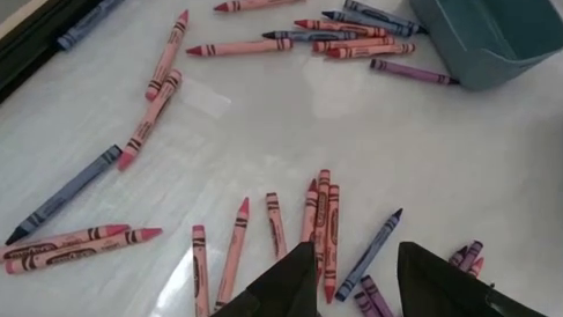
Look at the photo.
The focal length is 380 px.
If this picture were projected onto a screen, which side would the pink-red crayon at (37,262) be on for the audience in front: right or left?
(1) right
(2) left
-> 2
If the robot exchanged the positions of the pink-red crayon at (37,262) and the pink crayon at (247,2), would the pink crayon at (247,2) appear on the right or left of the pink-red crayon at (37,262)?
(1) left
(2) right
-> 1
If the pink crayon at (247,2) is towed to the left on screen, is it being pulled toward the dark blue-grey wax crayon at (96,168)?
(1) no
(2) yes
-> 2
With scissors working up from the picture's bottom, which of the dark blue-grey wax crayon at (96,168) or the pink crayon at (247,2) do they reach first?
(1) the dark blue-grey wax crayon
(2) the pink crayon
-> 1
